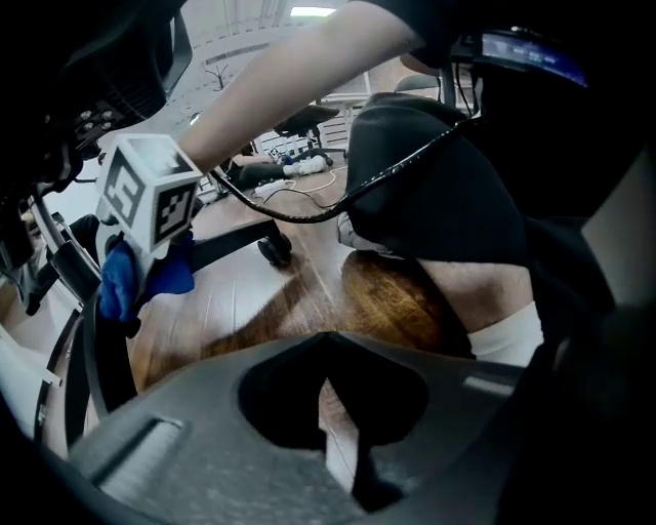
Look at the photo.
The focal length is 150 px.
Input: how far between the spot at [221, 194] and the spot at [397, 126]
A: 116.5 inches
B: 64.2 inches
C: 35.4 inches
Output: B
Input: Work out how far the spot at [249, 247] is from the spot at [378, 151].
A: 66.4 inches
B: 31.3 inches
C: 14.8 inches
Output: C
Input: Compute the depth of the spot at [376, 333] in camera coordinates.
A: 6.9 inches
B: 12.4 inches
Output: A
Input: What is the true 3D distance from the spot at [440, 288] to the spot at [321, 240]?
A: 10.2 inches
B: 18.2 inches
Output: A
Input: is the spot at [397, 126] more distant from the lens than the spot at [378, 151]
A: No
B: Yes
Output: A
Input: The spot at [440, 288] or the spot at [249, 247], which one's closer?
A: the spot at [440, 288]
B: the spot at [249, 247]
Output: A
